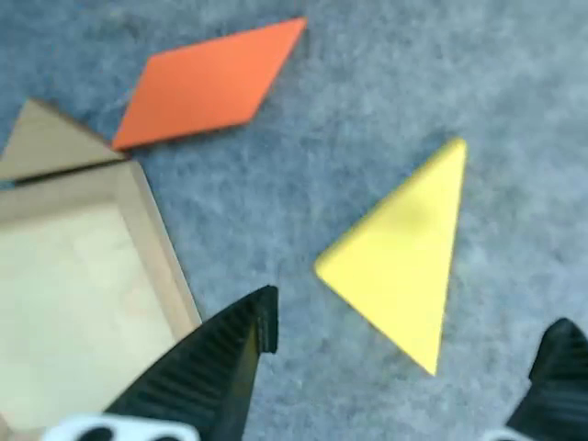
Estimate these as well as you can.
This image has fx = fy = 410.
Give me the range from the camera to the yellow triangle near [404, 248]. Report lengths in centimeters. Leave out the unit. 14.8
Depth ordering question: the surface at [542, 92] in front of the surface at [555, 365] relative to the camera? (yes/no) no
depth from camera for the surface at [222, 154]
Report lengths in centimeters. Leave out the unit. 14.6
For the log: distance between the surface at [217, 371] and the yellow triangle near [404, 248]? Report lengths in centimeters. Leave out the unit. 8.4
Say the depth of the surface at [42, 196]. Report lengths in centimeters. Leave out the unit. 14.7
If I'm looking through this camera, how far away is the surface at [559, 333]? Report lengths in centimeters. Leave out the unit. 9.8
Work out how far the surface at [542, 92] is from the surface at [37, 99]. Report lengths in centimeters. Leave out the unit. 16.6
